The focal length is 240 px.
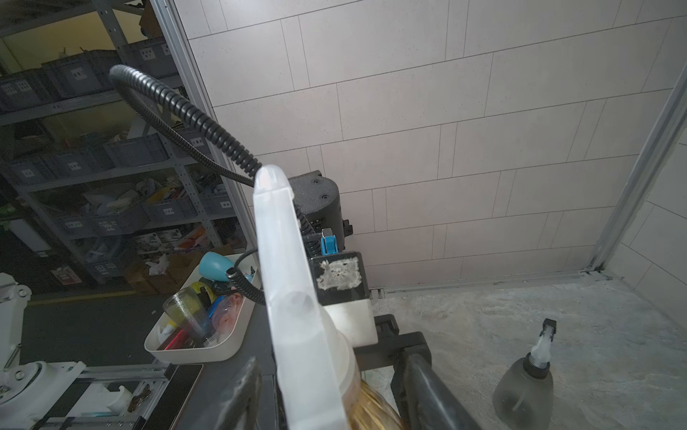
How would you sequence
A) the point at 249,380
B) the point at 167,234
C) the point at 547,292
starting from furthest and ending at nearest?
the point at 167,234, the point at 547,292, the point at 249,380

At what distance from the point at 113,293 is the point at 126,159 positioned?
1334 mm

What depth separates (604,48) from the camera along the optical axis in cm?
48.3

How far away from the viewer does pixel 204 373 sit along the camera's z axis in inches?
24.92

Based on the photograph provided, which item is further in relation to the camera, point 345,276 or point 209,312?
point 209,312

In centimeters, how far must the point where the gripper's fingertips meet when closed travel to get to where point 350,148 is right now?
57.4

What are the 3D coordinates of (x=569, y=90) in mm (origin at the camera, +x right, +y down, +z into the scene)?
(515, -278, 522)

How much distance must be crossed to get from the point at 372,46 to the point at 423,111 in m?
0.174

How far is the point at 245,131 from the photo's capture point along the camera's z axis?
609 mm

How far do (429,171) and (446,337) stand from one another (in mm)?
399

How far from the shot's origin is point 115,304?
2.193m

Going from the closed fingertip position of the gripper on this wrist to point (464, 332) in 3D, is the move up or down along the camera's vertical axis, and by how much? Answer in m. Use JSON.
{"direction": "down", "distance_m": 0.198}

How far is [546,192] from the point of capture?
2.104 ft

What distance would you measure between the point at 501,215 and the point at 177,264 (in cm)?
238.0

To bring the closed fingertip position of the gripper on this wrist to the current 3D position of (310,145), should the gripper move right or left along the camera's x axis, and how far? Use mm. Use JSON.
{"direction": "left", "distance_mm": 58}

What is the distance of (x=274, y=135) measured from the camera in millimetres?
609

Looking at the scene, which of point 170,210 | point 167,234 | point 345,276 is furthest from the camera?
point 167,234

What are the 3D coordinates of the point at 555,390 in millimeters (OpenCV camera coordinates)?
(454, 306, 489)

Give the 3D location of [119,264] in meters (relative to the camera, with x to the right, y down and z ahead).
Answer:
(-2.080, 0.326, 2.345)

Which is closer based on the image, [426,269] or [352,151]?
[352,151]

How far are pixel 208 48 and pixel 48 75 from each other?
73.41 inches

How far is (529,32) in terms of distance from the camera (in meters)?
0.479

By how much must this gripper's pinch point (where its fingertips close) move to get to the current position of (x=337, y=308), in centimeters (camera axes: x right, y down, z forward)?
(0.2, -0.8, 4.2)

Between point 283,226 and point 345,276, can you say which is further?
point 345,276

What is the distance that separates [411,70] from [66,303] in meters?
3.480

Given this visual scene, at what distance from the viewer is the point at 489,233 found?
2.343ft

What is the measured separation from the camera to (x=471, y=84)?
1.738 feet
